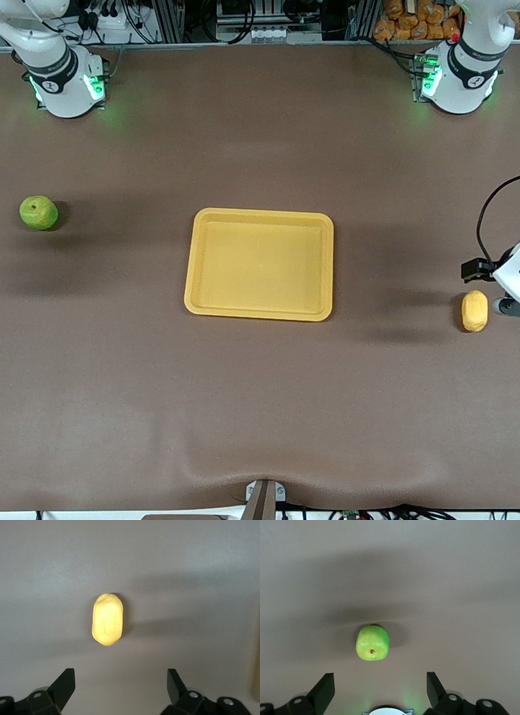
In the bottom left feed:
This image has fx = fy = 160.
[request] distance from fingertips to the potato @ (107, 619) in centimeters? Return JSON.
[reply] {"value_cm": 11.0}
